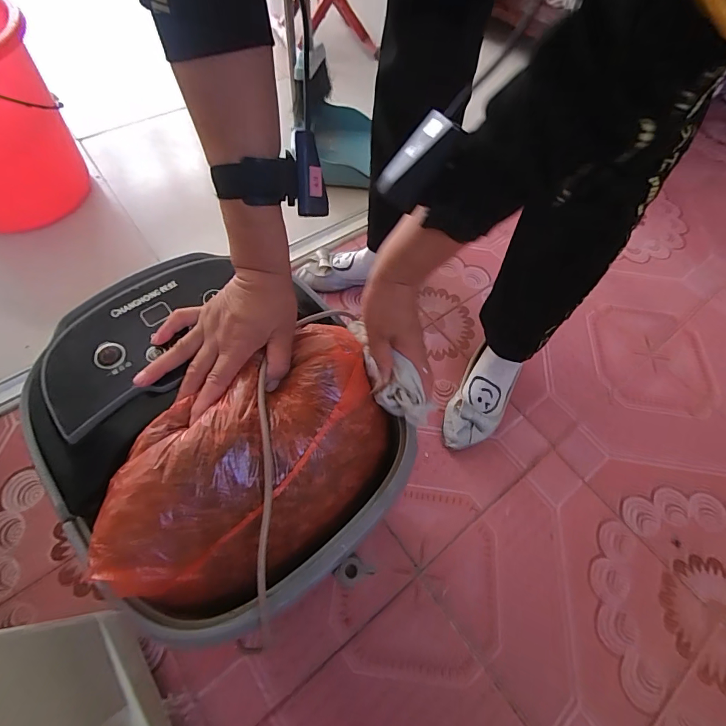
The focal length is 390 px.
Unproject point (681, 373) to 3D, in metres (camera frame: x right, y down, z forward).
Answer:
(0.621, 0.021, 0.752)

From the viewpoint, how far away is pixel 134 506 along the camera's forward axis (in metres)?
0.29

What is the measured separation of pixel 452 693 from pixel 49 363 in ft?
1.93

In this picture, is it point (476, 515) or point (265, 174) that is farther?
point (476, 515)

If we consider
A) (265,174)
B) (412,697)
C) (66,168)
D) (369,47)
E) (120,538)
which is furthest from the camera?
(369,47)

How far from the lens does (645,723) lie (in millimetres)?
485

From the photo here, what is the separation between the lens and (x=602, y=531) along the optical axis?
59.1 cm

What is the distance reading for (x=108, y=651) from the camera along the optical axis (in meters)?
0.38

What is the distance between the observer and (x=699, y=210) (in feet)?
3.27

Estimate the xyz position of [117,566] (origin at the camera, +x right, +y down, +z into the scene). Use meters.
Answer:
(-0.182, 0.150, 0.286)

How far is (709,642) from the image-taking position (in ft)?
1.74

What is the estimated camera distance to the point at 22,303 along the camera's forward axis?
3.001 feet

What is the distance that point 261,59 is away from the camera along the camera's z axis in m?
0.29

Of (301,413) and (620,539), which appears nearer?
(301,413)

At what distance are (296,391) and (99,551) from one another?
187 millimetres

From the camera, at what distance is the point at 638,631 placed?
1.734ft

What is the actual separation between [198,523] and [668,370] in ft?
2.83

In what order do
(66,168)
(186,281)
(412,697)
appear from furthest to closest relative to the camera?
1. (66,168)
2. (412,697)
3. (186,281)

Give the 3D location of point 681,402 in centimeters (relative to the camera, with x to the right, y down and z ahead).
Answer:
(59.0, 7.3, 71.5)

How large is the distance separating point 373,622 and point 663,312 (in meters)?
0.84

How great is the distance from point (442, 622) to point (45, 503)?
583 mm

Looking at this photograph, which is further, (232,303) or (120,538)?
(232,303)

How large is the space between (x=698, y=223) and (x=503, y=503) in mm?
903
